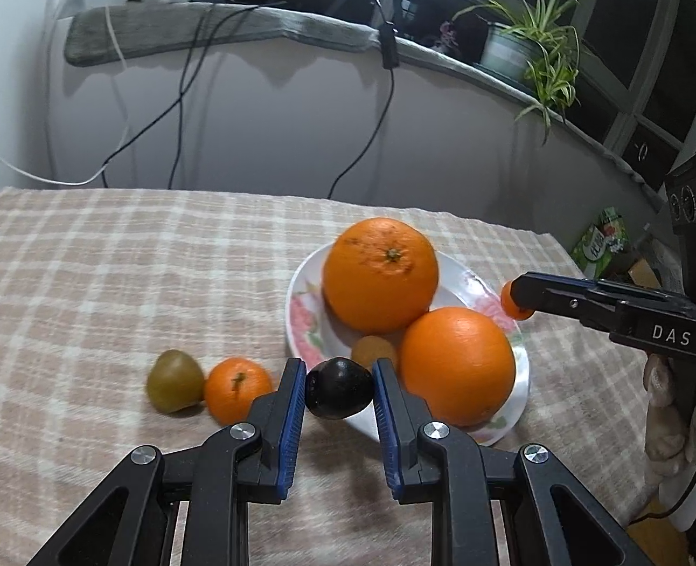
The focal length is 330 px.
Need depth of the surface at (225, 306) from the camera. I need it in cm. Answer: Maybe 22.0 cm.
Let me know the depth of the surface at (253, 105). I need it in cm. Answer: Roughly 40.0 cm.
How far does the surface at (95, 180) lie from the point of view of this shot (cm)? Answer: Around 39.5 cm.
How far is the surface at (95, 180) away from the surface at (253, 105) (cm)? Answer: roughly 28.3 cm
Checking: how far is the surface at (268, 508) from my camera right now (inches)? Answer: Estimated at 5.3 in.
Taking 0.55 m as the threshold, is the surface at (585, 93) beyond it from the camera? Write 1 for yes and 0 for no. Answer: 1
